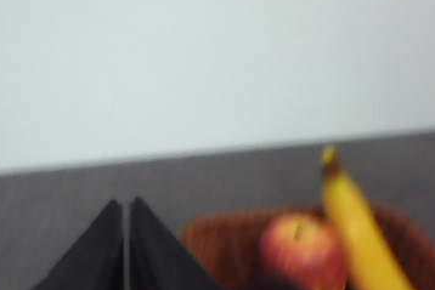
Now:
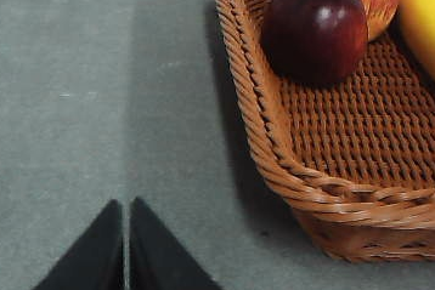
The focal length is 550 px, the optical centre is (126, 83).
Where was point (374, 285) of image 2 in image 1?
out of view
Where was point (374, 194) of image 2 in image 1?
out of view
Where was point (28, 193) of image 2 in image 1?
out of view
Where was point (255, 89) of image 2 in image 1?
out of view
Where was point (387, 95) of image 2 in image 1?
out of view
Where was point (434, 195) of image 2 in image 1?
out of view
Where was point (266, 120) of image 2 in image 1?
out of view
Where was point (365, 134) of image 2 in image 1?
out of view
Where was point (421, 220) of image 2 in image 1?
out of view
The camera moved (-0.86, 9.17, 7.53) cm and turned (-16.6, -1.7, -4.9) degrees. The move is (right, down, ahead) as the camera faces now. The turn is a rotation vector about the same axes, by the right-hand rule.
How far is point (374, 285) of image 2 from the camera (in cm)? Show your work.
In image 1: out of view, so can't triangulate
Depth by eye ≈ 24.0 cm
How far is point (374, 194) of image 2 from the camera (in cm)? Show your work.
In image 1: out of view, so can't triangulate
Depth by eye ≈ 20.1 cm
